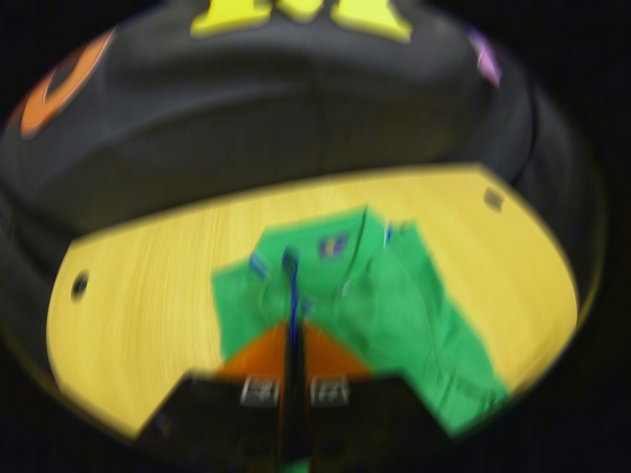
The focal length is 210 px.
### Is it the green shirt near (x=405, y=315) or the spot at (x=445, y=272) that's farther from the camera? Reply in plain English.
Of the green shirt near (x=405, y=315) and the spot at (x=445, y=272), the one with the larger depth is the spot at (x=445, y=272).

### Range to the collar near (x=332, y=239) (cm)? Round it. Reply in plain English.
The z-distance from the camera to the collar near (x=332, y=239) is 25 centimetres.

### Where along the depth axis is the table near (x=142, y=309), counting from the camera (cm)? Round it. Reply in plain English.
Measured from the camera, the table near (x=142, y=309) is 18 centimetres away.

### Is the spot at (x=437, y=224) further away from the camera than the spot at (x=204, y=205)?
No

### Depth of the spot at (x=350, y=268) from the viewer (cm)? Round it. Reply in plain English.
The depth of the spot at (x=350, y=268) is 22 centimetres.

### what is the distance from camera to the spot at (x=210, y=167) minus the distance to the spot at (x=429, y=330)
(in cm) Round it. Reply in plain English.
Taking the spot at (x=429, y=330) as the reference, the spot at (x=210, y=167) is farther away by 11 centimetres.

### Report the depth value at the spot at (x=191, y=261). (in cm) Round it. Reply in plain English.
The estimated depth of the spot at (x=191, y=261) from the camera is 24 centimetres.

